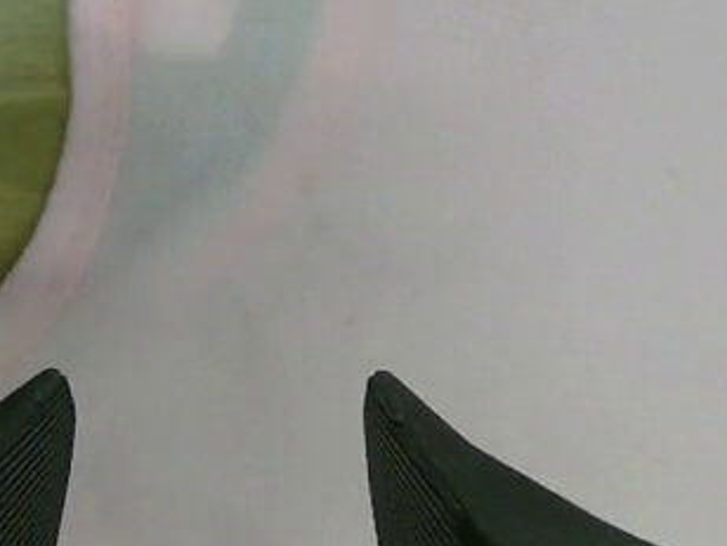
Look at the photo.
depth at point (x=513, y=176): 10 in
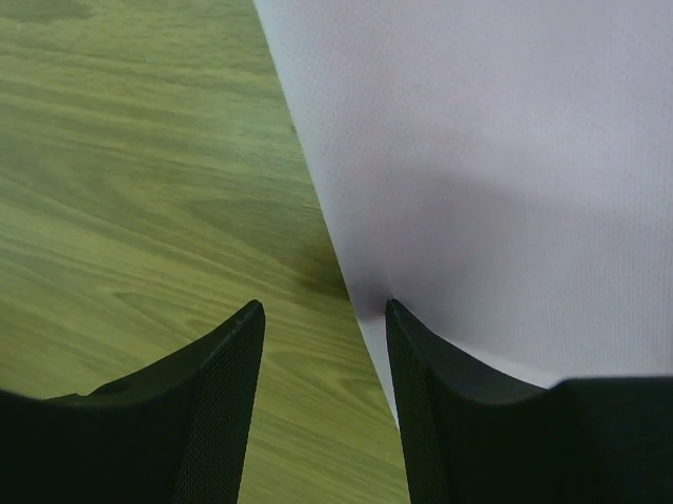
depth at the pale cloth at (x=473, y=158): 5 in
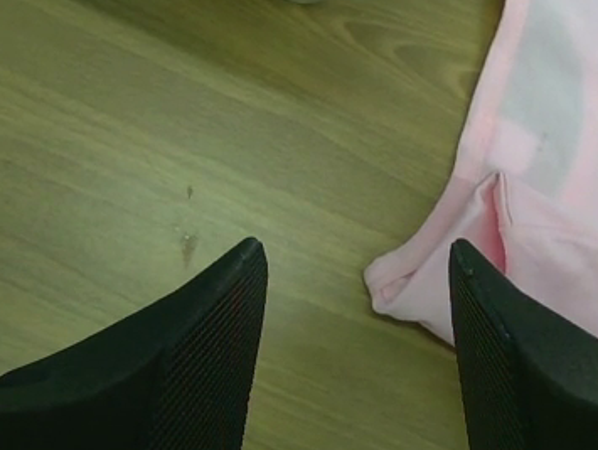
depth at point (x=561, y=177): 13 in
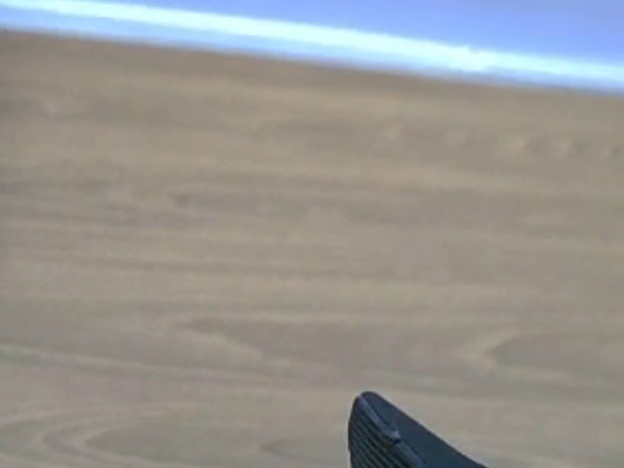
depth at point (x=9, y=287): 19 in
